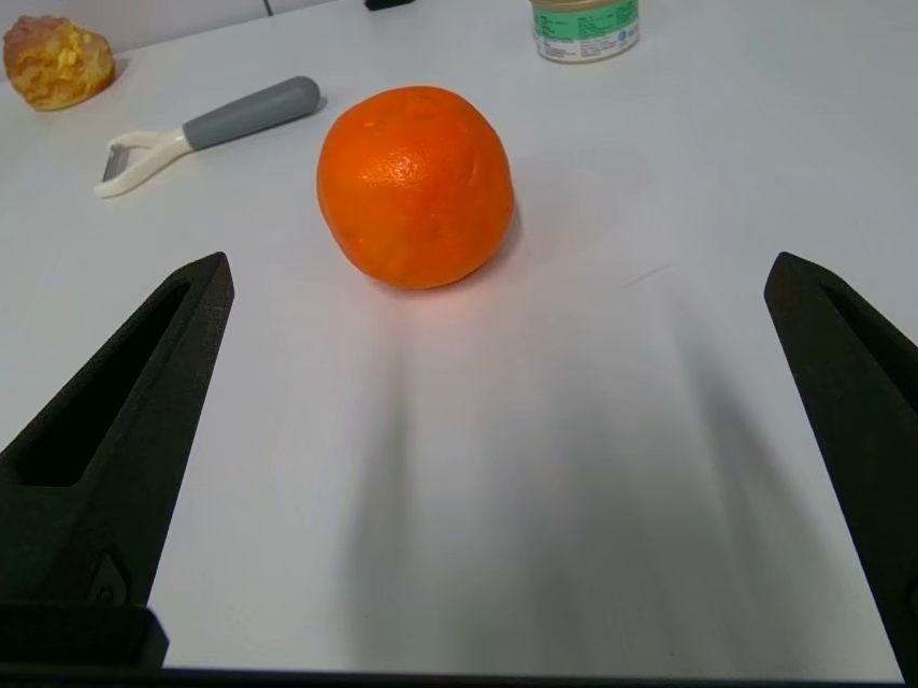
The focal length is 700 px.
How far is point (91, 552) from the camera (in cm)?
7.6
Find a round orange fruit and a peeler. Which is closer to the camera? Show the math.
Round orange fruit: at (414, 184), depth ≈ 23.2 cm
Peeler: at (281, 103), depth ≈ 39.8 cm
Comparison: 23.2 < 39.8
Answer: round orange fruit
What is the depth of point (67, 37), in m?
0.495
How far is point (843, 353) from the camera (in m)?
0.104
